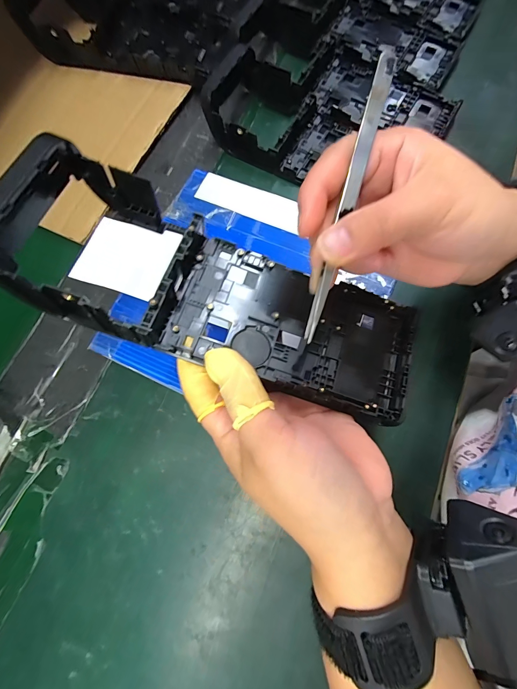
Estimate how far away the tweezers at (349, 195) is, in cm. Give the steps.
Opposite edges: (391, 47), (309, 343)
Physical span parallel to the image plane: about 14.4 cm
Apparent span = sqrt((391 - 309)^2 + (343 - 47)^2) = 307 px
Focal length: about 320 px
Depth = focal length * physical span / apparent span = 320 * 14.4 / 307 = 15.0 cm
